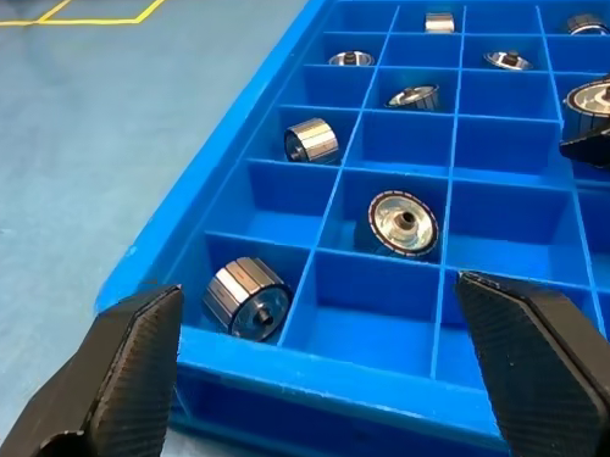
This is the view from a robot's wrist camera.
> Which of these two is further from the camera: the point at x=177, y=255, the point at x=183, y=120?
The point at x=183, y=120
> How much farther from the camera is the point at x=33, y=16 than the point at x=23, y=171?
About 9.8 inches
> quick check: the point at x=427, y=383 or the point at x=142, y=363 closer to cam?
The point at x=142, y=363
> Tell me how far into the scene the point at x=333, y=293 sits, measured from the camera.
About 8.2 inches
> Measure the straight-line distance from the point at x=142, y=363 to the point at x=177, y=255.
About 4.4 inches
